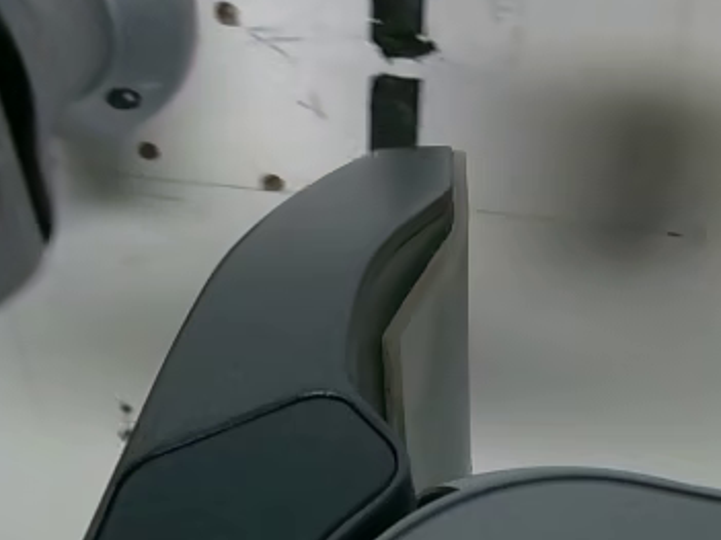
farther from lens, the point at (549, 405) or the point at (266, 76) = point at (549, 405)
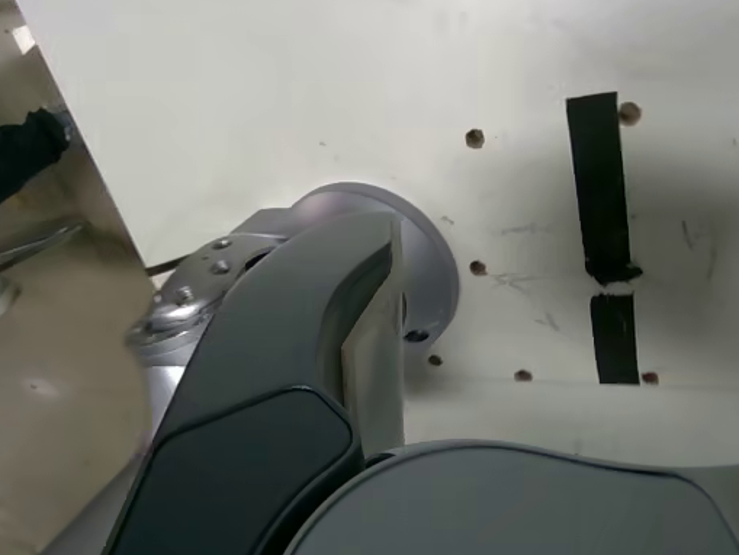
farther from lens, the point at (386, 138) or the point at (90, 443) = point at (90, 443)
